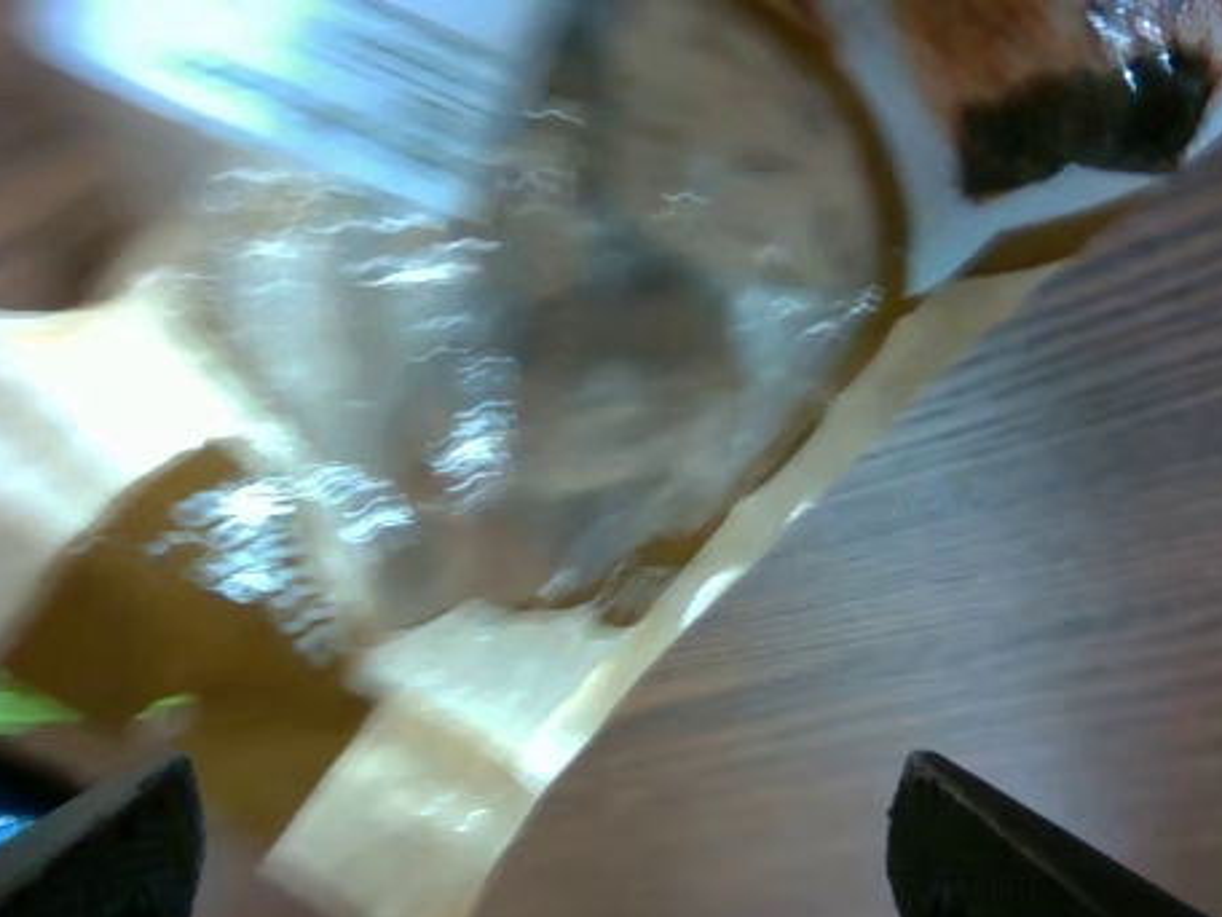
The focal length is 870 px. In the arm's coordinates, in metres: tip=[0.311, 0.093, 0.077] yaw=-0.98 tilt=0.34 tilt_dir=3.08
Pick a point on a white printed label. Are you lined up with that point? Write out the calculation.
White printed label: at (379, 84)
Spot straight below the gripper: (641, 382)
Error right in the image ≈ -0.045 m
Error up in the image ≈ 0.047 m
Image right, in the arm's axes = (cos(yaw), sin(yaw)) = (cos(-0.98), sin(-0.98)) = (0.557, -0.830)
Image up, in the arm's axes = (-sin(yaw), cos(yaw)) = (0.830, 0.557)
Move = error right × image right + error up × image up = -0.045 × (0.557, -0.830) + 0.047 × (0.830, 0.557) = (0.014, 0.064) m
Goal = tip + move = (0.311, 0.093) + (0.014, 0.064) = (0.325, 0.157) m
Distance to move = √(0.014² + 0.064²) = 0.066 m
Lined up (within 0.02 m)? 0.066 ≥ 0.02, so no
